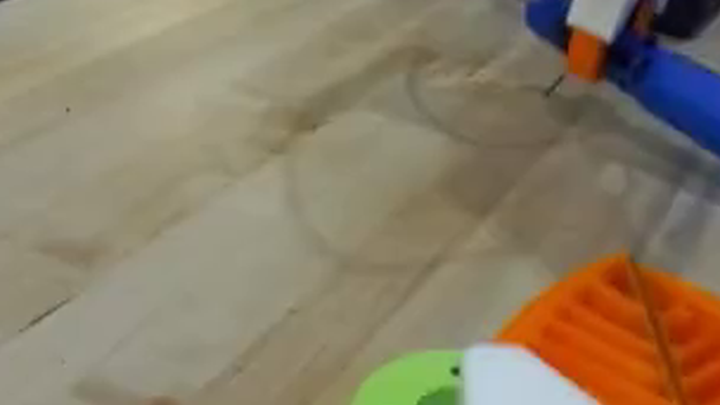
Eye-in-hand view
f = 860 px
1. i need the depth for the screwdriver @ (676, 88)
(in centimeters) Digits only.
53.7
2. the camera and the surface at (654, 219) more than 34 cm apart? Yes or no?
yes
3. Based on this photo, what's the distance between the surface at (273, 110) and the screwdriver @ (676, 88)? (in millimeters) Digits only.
266
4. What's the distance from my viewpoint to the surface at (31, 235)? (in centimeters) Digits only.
46.9
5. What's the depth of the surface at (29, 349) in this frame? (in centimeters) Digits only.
40.0
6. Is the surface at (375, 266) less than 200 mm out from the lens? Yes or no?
no
